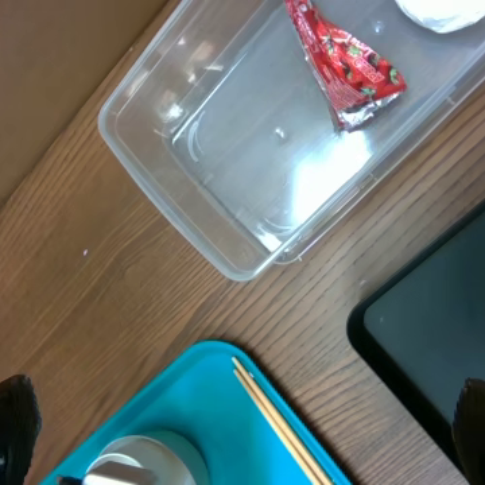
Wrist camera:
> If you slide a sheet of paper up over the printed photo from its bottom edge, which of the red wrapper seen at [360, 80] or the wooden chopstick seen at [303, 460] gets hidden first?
The wooden chopstick
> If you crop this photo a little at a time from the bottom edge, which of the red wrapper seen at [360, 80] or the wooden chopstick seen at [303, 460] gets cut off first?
The wooden chopstick
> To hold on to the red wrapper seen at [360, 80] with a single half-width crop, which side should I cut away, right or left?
Left
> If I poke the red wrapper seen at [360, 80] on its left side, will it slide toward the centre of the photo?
No
